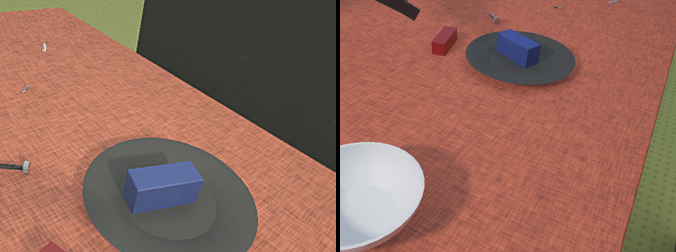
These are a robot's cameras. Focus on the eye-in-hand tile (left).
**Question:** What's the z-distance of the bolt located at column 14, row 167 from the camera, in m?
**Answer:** Estimated at 0.305 m.

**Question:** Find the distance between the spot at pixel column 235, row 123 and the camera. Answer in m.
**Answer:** Close to 0.484 m.

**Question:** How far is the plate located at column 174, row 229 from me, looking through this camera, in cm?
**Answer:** Around 29.5 cm.

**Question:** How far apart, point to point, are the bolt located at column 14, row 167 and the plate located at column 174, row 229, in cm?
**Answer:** It's about 16.9 cm.

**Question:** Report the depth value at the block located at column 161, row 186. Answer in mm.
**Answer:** Approximately 290 mm.

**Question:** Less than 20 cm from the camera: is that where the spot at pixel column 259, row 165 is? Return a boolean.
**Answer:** False

